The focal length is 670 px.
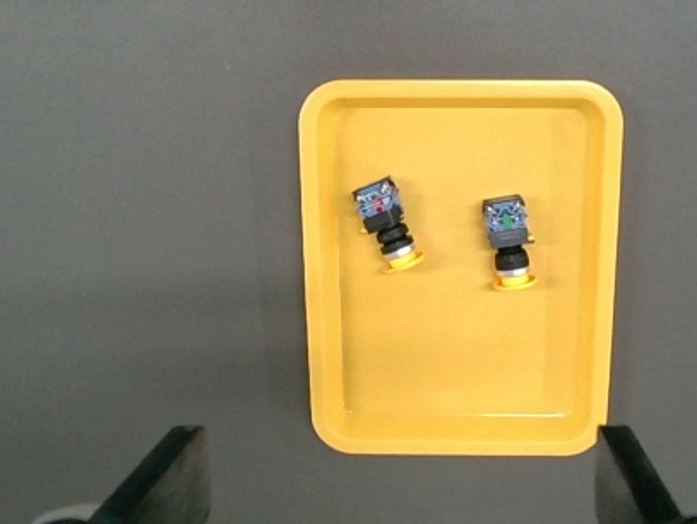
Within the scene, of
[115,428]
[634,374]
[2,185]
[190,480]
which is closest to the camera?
[190,480]

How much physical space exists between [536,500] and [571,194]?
0.989ft

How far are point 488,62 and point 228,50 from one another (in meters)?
0.221

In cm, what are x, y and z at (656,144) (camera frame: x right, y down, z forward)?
(26.3, -10.0, 53.3)

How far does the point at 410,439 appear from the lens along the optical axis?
619mm

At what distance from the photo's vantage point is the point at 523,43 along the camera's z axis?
52.9 cm

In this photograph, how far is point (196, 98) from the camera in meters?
0.584

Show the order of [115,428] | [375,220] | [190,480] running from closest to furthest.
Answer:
1. [190,480]
2. [375,220]
3. [115,428]

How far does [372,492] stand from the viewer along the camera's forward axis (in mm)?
661

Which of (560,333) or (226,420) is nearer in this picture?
(560,333)

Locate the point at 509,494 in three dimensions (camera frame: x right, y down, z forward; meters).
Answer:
(0.156, 0.224, 0.641)

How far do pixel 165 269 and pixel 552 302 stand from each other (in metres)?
0.353

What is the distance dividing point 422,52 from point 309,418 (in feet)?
1.163

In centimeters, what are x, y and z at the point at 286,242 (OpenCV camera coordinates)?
(-5.4, -1.9, 60.6)

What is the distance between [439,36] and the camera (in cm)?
53.9

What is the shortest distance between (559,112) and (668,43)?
106mm

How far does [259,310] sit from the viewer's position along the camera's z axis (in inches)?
24.72

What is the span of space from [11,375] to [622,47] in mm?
638

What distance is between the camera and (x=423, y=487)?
65.2 centimetres

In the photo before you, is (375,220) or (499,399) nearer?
(375,220)

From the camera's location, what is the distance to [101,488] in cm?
70.3

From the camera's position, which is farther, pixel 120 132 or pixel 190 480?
pixel 120 132

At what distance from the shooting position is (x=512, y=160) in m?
0.555
